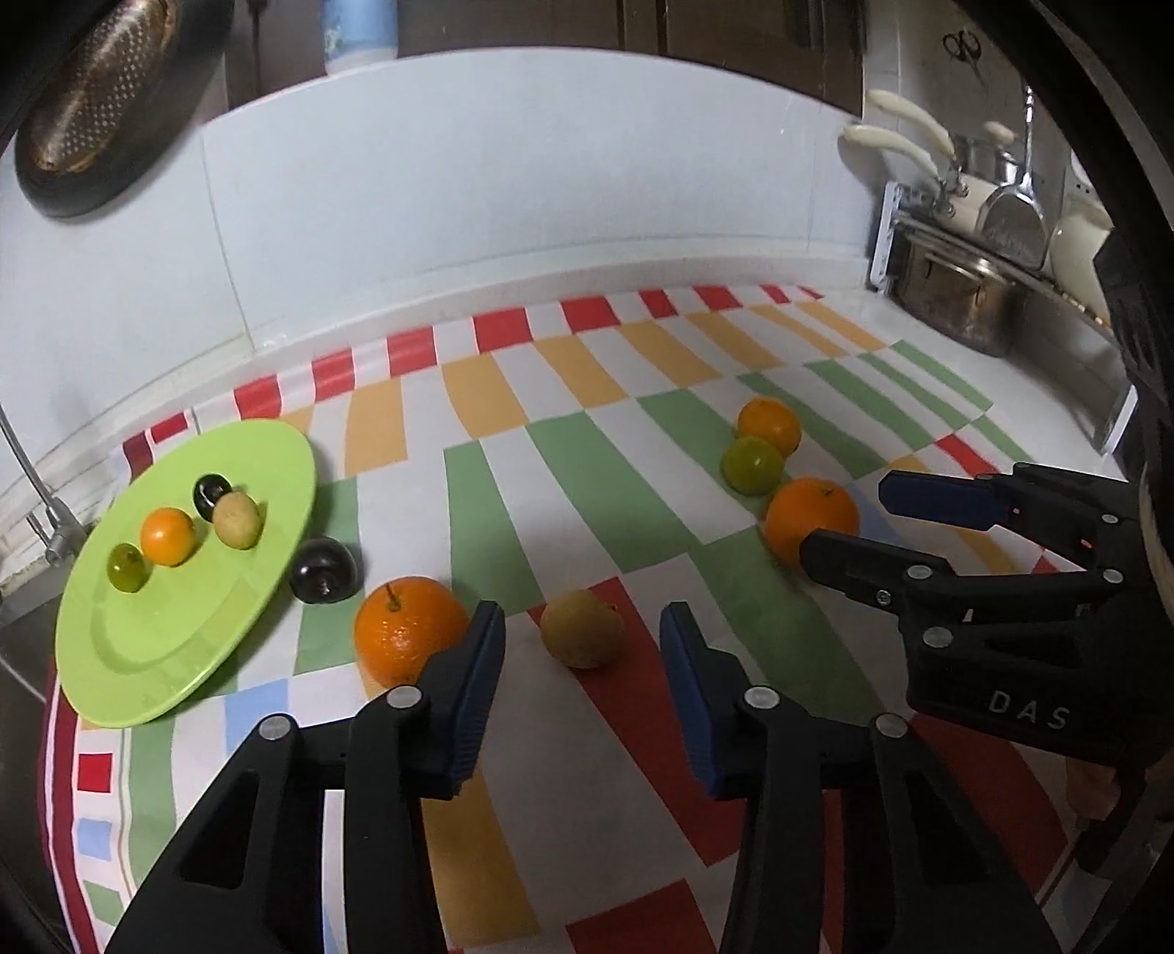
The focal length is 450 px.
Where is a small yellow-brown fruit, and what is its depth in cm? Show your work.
Pixel: (582, 630)
Opposite edges: (546, 604), (617, 658)
Span in the image = √((617 - 546)² + (658 - 604)²) = 89 px
Real span ≈ 2.9 cm
Distance from the camera = focal length × real span / span in the image = 450 × 2.9 / 89 = 14.7 cm
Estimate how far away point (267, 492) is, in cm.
20.4
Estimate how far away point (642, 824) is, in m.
0.11
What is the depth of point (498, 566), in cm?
18.1
